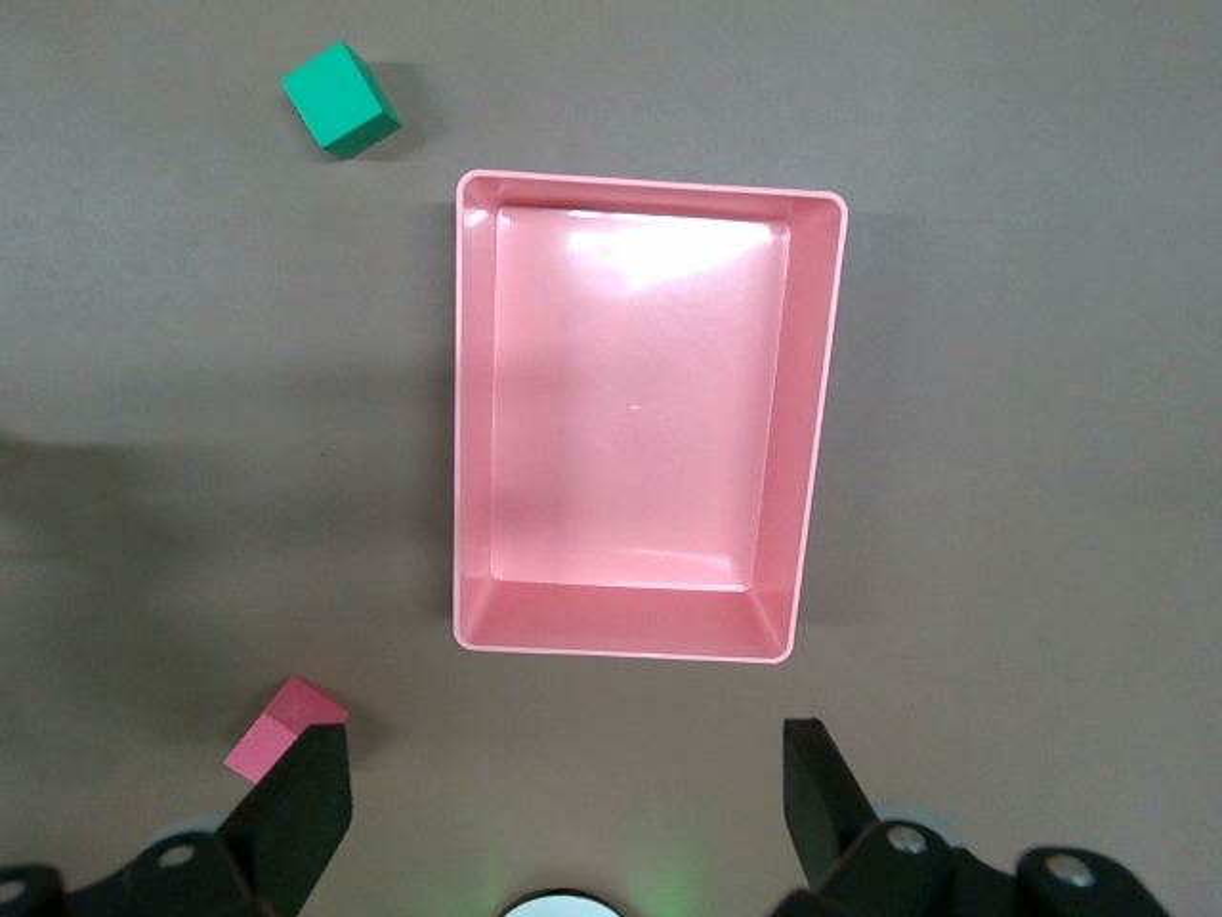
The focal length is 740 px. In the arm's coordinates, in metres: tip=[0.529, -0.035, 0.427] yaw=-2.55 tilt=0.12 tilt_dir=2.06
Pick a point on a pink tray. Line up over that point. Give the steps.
Pink tray: at (646, 319)
Spot straight below the gripper: (603, 408)
Error right in the picture ≈ 0.034 m
Error up in the picture ≈ 0.068 m
Picture right, in the arm's axes = (cos(yaw), sin(yaw)) = (cos(-2.55), sin(-2.55)) = (-0.830, -0.558)
Picture up, in the arm's axes = (-sin(yaw), cos(yaw)) = (0.558, -0.830)
Move = error right × picture right + error up × picture up = 0.034 × (-0.830, -0.558) + 0.068 × (0.558, -0.830) = (0.010, -0.075) m
New position = tip + move = (0.529, -0.035) + (0.010, -0.075) = (0.539, -0.110) m
Distance to move = √(0.010² + (-0.075)²) = 0.076 m
Lined up to begin with (within 0.02 m)? 0.076 ≥ 0.02, so no
